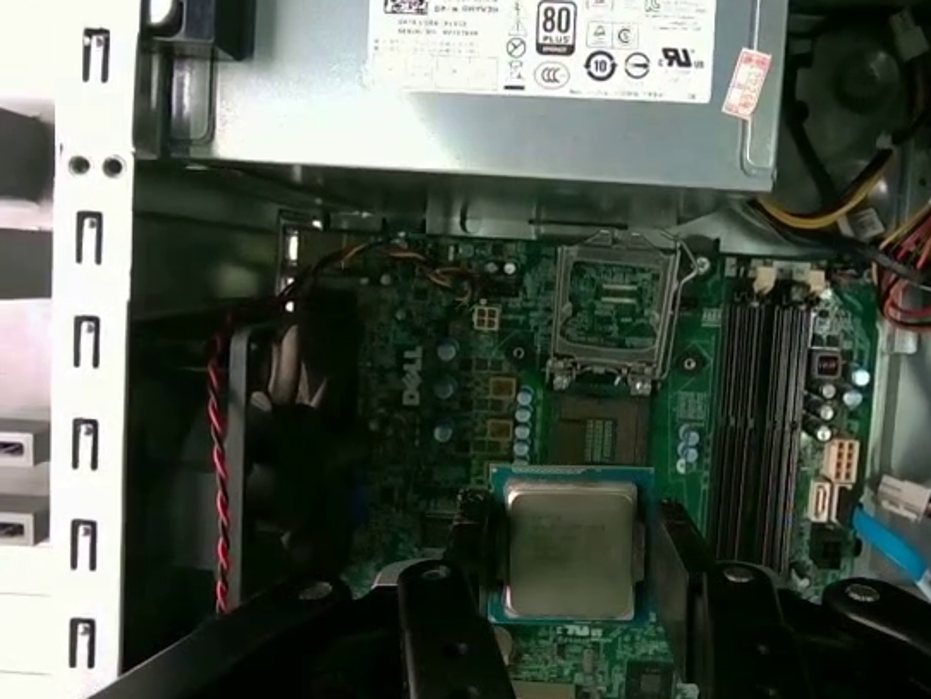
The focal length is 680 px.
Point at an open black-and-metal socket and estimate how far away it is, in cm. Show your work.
Position in the image: (612, 315)
Edges: (612, 372), (618, 243)
Apparent span = √((618 − 612)² + (372 − 243)²) = 129 px
Physical span ≈ 5.5 cm
Depth = focal length × physical span ÷ apparent span = 680 × 5.5 ÷ 129 = 29.0 cm
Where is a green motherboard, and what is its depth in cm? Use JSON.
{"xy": [430, 401], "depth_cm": 30.1}
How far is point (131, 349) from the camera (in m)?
0.144
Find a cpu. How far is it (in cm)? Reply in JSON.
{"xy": [572, 550], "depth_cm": 15.6}
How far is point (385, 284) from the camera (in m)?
0.287
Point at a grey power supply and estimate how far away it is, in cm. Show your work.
Position in the image: (533, 23)
Edges: (260, 9), (783, 40)
Apparent span = √((783 − 260)² + (40 − 9)²) = 524 px
Physical span ≈ 11.8 cm
Depth = focal length × physical span ÷ apparent span = 680 × 11.8 ÷ 524 = 15.3 cm
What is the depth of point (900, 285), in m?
0.264
